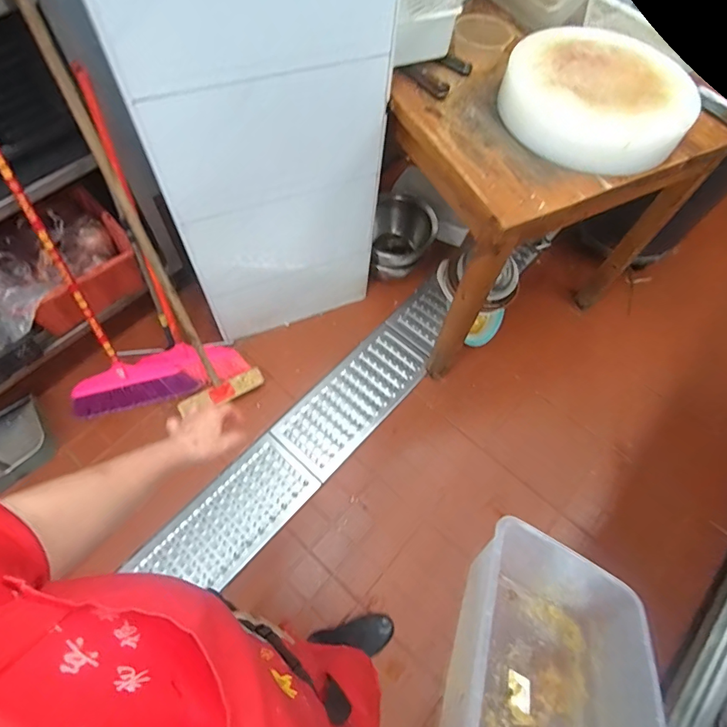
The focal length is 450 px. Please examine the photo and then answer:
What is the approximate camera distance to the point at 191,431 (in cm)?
54.8

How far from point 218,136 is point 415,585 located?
3.898ft

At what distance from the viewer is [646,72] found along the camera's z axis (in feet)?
3.052

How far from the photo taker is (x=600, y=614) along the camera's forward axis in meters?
0.646

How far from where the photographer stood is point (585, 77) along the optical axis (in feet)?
3.039

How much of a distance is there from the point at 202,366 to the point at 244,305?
232 mm

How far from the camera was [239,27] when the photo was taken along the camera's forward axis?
0.766 metres

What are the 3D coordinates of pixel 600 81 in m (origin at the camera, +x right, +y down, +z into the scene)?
(0.487, -0.581, 0.920)

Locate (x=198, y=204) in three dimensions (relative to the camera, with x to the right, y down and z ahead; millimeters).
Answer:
(-386, -372, 1049)

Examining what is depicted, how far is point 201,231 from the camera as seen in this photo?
3.637 feet

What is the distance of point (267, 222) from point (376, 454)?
0.739 meters

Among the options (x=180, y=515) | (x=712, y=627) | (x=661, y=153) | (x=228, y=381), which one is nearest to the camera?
(x=661, y=153)

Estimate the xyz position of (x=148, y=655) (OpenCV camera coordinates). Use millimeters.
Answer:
(-105, 143, 218)

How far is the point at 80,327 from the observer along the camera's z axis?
1334mm

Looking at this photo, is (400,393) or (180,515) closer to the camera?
(180,515)

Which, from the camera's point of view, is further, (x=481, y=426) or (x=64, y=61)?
(x=481, y=426)

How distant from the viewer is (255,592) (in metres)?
1.210

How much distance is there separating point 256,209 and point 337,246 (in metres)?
0.304

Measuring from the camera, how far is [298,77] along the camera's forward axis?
0.877 metres

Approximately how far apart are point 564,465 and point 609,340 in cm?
61.6

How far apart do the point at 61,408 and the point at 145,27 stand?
1.167 meters

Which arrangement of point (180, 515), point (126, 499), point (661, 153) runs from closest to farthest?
point (126, 499), point (661, 153), point (180, 515)

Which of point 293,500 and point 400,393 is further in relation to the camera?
point 400,393
